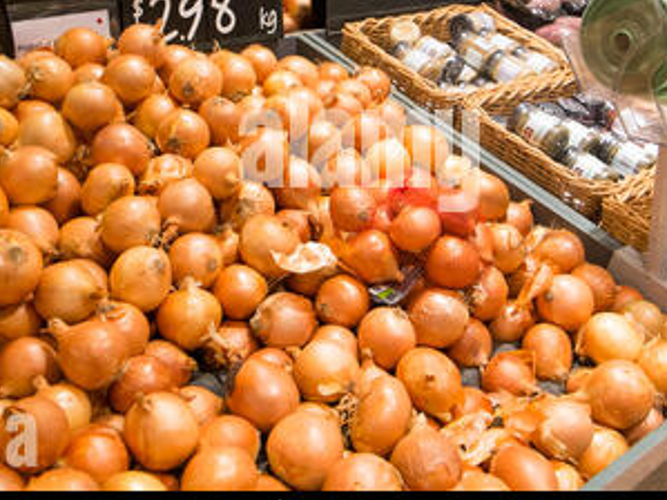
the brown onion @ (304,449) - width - 0.08 metres
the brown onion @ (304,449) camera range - 1.20 metres
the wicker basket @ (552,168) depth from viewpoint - 1.76 metres
